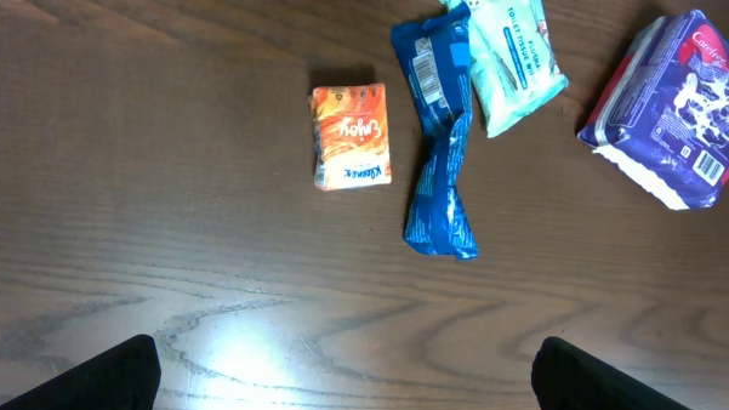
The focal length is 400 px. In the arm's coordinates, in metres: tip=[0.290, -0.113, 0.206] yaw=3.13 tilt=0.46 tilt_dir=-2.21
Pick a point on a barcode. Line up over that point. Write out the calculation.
Barcode: at (426, 68)
Spot straight below the gripper: (263, 237)
Offset right in the picture: about 0.116 m
Offset up in the picture: about 0.127 m
Picture right, in the arm's axes = (cos(yaw), sin(yaw)) = (cos(3.13), sin(3.13)) = (-1.000, 0.012)
Picture up, in the arm's axes = (-sin(yaw), cos(yaw)) = (-0.012, -1.000)
Move = offset right * picture right + offset up * picture up = 0.116 * (-1.000, 0.012) + 0.127 * (-0.012, -1.000) = (-0.118, -0.126) m
Goal = tip + move = (0.290, -0.113) + (-0.118, -0.126) = (0.172, -0.239) m
Distance to move = sqrt((-0.118)^2 + (-0.126)^2) = 0.173 m
Lined up already (within 0.02 m)? 0.173 >= 0.02, so no
